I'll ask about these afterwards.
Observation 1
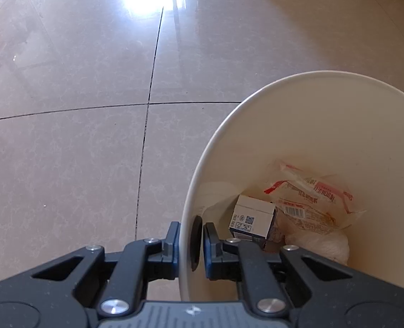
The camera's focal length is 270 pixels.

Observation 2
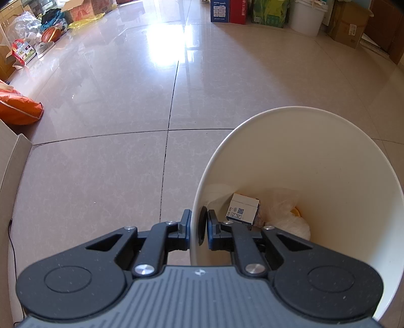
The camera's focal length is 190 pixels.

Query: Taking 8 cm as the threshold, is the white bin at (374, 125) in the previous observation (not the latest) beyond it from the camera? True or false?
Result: true
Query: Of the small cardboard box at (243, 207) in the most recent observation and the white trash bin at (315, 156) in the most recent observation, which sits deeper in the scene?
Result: small cardboard box
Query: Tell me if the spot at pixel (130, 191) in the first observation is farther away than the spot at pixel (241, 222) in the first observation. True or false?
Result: true
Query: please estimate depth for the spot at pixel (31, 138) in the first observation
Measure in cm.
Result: 44.2
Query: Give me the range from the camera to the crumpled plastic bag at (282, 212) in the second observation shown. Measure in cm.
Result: 25.1
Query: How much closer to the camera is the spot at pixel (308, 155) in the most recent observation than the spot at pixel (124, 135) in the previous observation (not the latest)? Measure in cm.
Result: 25.3
